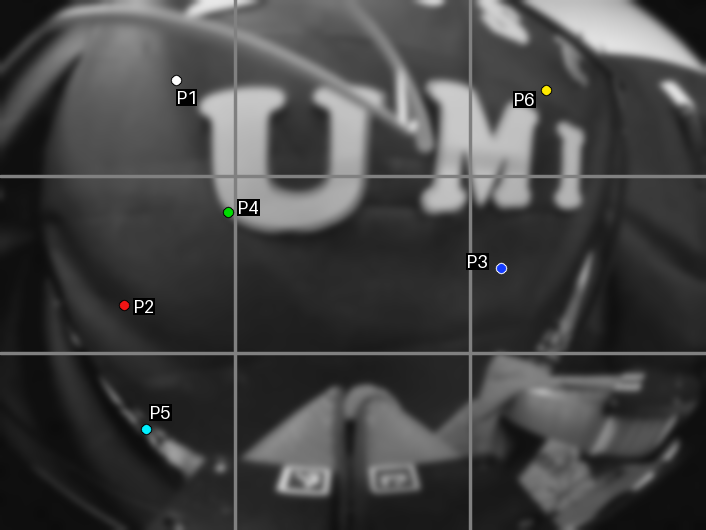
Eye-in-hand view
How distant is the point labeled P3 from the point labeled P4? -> Around 55.6 centimetres.
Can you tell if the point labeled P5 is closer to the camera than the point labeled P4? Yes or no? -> No
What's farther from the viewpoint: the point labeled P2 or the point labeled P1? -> The point labeled P2 is the farther one.
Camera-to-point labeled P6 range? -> It's roughly 45.8 centimetres from the lens.
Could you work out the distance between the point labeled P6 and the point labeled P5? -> Close to 139.4 centimetres.
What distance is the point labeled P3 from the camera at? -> Around 57.7 centimetres.
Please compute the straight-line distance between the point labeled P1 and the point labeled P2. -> About 44.7 centimetres.
